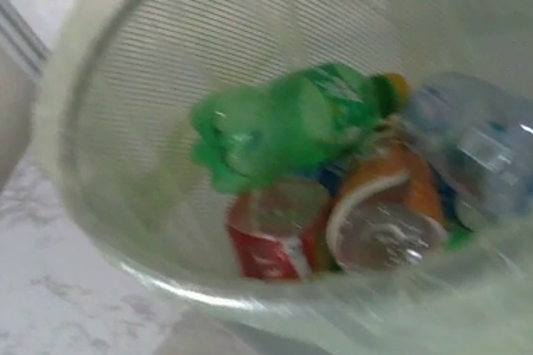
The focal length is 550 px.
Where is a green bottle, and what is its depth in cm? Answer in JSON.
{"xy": [285, 125], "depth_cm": 31.5}
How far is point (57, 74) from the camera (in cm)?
28.2
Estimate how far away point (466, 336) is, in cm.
16.4
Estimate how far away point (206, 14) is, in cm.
33.2
